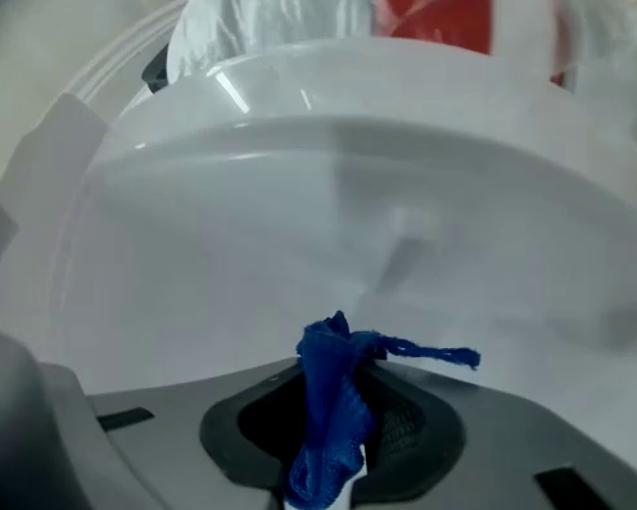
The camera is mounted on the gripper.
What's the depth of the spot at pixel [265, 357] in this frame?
0.175 m
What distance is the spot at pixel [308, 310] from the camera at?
0.183 m
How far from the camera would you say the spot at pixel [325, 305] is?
0.181 m
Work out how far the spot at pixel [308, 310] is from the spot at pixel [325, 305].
0.017 m
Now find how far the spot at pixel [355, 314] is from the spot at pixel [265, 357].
0.098 m
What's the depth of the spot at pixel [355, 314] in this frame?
0.170 m
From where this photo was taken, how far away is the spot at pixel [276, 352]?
0.175 m
